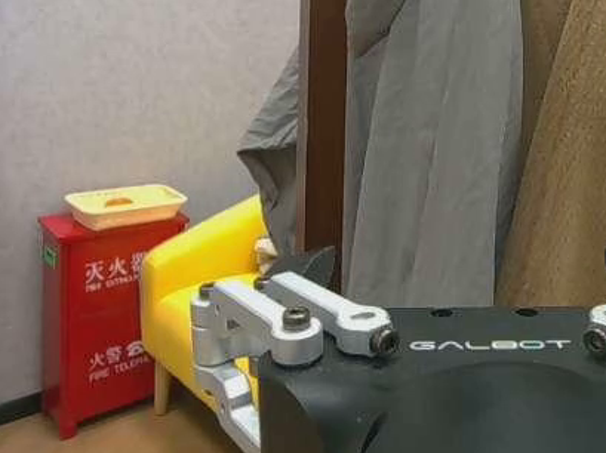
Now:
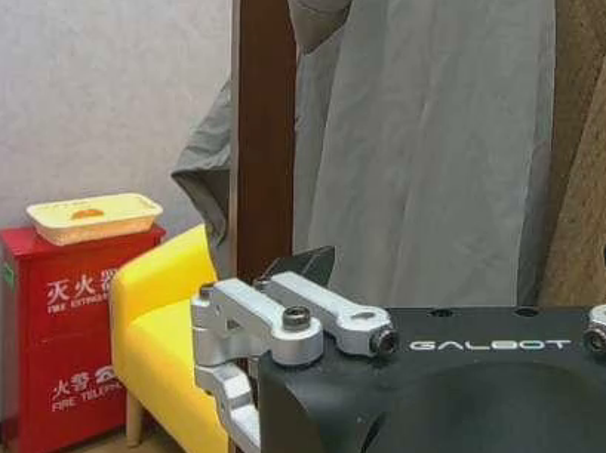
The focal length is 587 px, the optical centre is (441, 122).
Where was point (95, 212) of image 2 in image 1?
[126, 200]
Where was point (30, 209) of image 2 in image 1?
[68, 197]
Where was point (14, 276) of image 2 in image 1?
[55, 257]
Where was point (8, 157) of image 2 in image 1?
[47, 150]
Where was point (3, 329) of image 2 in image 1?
[44, 306]
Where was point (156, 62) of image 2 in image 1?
[178, 64]
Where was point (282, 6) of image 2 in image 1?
[337, 26]
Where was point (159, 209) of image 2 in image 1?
[183, 198]
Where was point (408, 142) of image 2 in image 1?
[433, 116]
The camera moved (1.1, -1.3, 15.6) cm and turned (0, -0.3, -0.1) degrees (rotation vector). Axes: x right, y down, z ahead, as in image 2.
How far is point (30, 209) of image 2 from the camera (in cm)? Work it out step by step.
In image 1: (68, 197)
Lens distortion: small
With the camera's turn undone = (68, 197) rotated by (0, 0.3, 0.1) degrees = (72, 196)
Disparity in x = 72 - 30 = 42 px
Pixels from centre = 72 - 441 = -369 px
Depth = (focal length * move right - pixels from centre * move ahead) / disparity = (587 * 1.1 - (-369) * 15.6) / 42 = (645.7 - (-5756.4)) / 42 = 6402.1 / 42 = 152.4 cm
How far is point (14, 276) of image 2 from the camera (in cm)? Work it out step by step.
In image 1: (55, 257)
Lens distortion: small
With the camera's turn undone = (55, 257) rotated by (0, 0.3, 0.1) degrees = (59, 256)
Disparity in x = 59 - 14 = 45 px
Pixels from centre = 59 - 441 = -382 px
Depth = (focal length * move right - pixels from centre * move ahead) / disparity = (587 * 1.1 - (-382) * 15.6) / 45 = (645.7 - (-5959.2)) / 45 = 6604.9 / 45 = 146.8 cm
